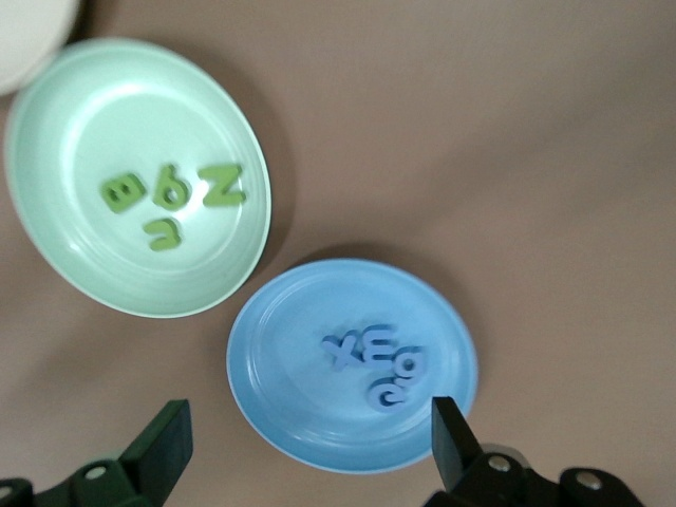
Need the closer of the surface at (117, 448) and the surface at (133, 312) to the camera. The surface at (133, 312)
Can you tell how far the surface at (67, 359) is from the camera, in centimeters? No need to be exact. Approximately 37 cm
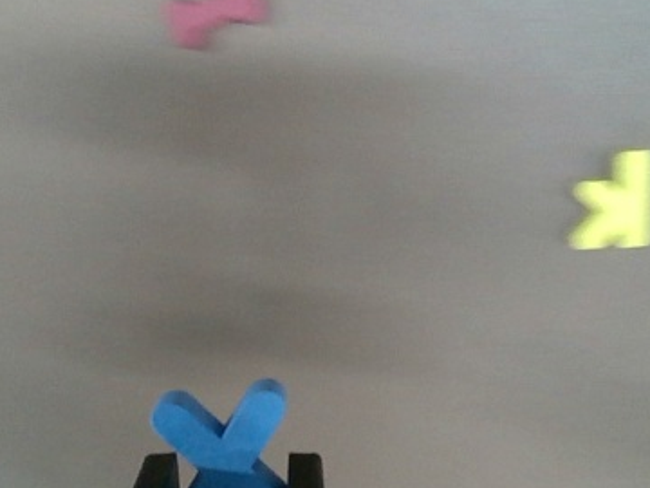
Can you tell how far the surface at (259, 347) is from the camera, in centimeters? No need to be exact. Approximately 27 cm
